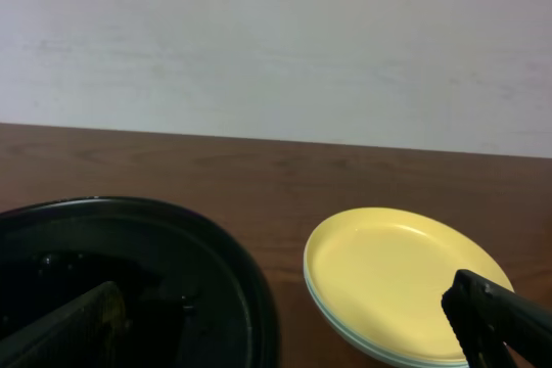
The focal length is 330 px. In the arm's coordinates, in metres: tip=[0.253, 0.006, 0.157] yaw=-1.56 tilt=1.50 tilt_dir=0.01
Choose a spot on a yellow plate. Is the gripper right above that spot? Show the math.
Yellow plate: pixel (385, 256)
Going straight down, the gripper lands: below the picture
Offset right in the picture ≈ 0.121 m
Offset up in the picture ≈ 0.204 m
Picture right, in the arm's axes = (cos(yaw), sin(yaw)) = (cos(-1.56), sin(-1.56)) = (0.011, -1.000)
Picture up, in the arm's axes = (-sin(yaw), cos(yaw)) = (1.000, 0.011)
Move = offset right × picture right + offset up × picture up = 0.121 × (0.011, -1.000) + 0.204 × (1.000, 0.011) = (0.205, -0.119) m
Goal = tip + move = (0.253, 0.006) + (0.205, -0.119) = (0.458, -0.113) m
Distance to move = √(0.205² + (-0.119)²) = 0.237 m
Lined up (within 0.02 m)? 0.237 ≥ 0.02, so no
